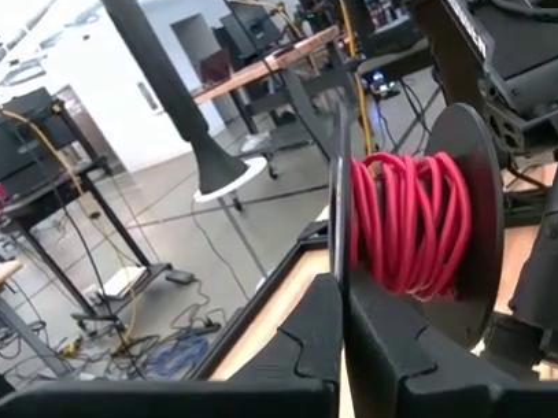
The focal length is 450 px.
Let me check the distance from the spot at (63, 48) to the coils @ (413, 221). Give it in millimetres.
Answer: ~5893 millimeters
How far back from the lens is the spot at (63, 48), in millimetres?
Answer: ~5163 millimeters
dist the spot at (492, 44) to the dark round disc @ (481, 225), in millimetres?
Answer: ~239 millimeters
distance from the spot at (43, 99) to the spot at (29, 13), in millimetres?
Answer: ~3204 millimeters
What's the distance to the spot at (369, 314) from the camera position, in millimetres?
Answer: ~79 millimeters
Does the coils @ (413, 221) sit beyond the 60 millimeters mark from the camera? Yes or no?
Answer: yes
